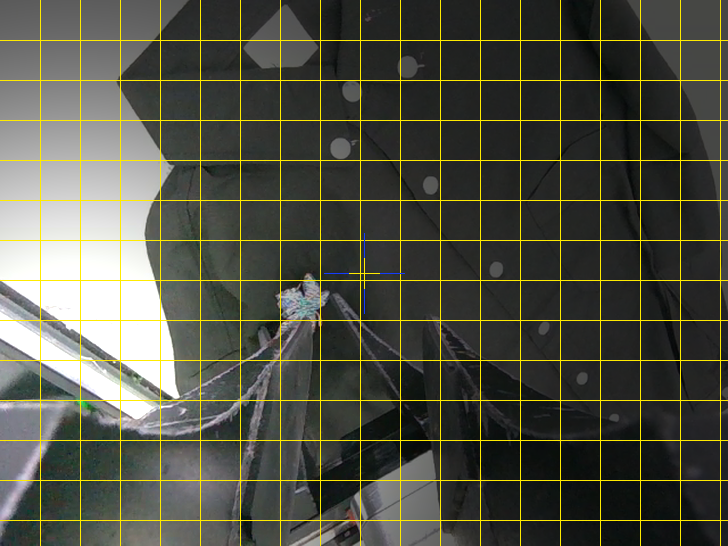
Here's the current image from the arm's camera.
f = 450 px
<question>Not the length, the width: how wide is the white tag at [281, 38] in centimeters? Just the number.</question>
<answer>2.9</answer>
